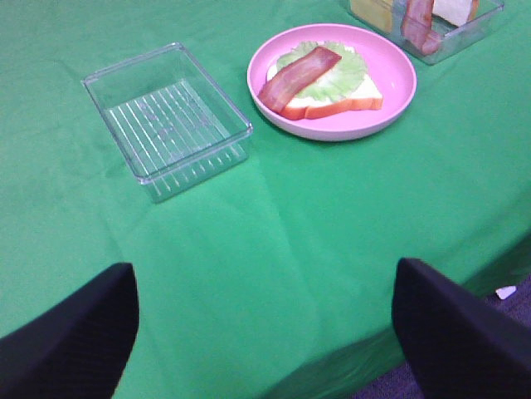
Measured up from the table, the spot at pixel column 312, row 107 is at 0.022m.
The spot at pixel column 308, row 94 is 0.027m above the table.
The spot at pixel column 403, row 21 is 0.039m above the table.
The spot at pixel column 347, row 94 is 0.027m above the table.
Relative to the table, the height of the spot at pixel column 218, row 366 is 0.000m.
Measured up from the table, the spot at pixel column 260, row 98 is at 0.021m.
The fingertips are 0.247m off the table.
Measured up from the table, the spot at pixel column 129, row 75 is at 0.033m.
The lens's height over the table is 0.362m.
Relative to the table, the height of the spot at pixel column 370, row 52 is 0.017m.
